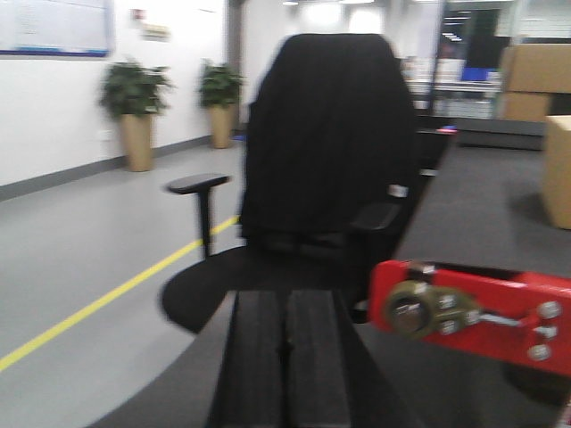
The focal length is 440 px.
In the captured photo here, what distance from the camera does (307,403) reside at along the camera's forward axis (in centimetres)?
7.1

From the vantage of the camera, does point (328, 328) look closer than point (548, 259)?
Yes

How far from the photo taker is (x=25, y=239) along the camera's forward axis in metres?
2.685

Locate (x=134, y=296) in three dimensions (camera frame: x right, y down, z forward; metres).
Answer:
(-0.647, 0.469, 2.023)

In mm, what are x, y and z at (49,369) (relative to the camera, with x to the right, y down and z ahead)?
(-792, 616, 1552)

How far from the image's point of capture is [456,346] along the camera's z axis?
0.316 meters

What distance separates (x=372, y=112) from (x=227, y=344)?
1.122m

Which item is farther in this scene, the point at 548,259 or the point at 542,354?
the point at 548,259

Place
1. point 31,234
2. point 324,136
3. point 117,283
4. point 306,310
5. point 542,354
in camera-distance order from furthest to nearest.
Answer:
point 31,234 → point 117,283 → point 324,136 → point 542,354 → point 306,310

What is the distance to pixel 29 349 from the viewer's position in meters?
1.662

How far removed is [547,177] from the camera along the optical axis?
836 mm

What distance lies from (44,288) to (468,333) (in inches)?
87.11

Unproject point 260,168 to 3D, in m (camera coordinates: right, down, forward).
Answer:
(-0.041, -0.068, 1.173)

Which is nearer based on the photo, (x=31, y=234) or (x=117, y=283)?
(x=117, y=283)

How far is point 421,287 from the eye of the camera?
31.9 centimetres

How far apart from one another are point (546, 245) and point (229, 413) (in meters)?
0.741

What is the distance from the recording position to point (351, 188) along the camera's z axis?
4.043 feet

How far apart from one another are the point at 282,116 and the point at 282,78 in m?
0.116

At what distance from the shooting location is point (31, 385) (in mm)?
1479

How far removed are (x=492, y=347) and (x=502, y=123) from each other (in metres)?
1.344

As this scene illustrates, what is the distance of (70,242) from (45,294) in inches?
24.43

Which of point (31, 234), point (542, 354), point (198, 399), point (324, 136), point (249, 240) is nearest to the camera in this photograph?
point (198, 399)

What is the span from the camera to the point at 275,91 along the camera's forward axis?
1.214 m
